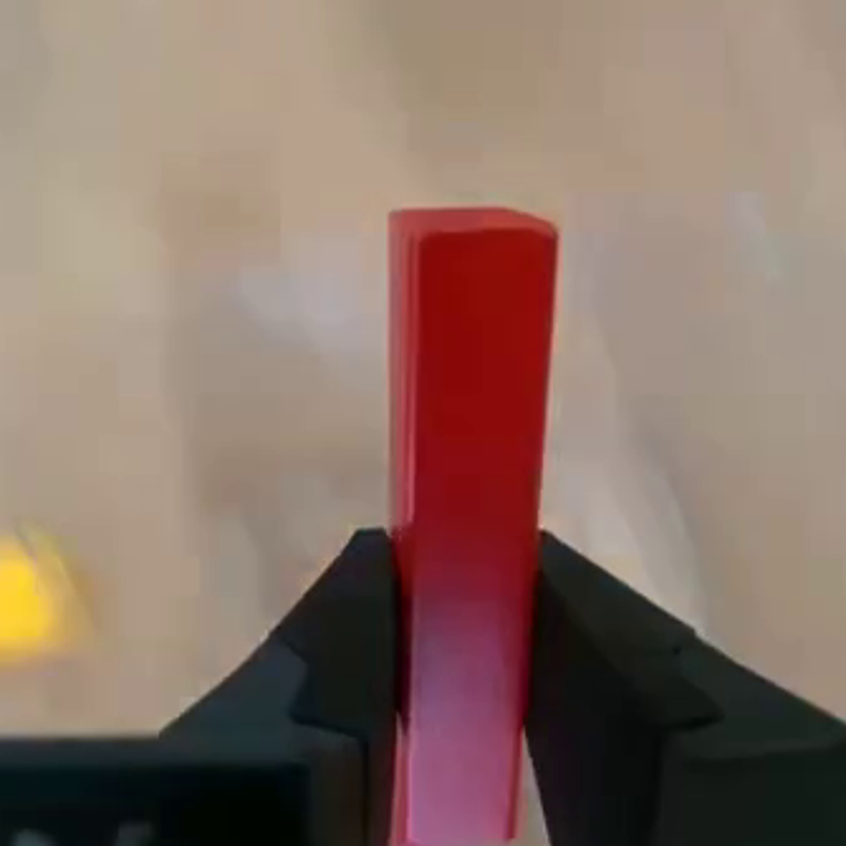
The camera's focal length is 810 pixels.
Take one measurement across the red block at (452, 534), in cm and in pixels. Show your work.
Physical span ≈ 1.5 cm
Opposite edges: (395, 534), (536, 534)
Span in pixels = 536 − 395 = 141 px
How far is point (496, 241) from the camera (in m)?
0.075
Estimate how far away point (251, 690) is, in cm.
6.5
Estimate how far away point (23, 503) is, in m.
0.267
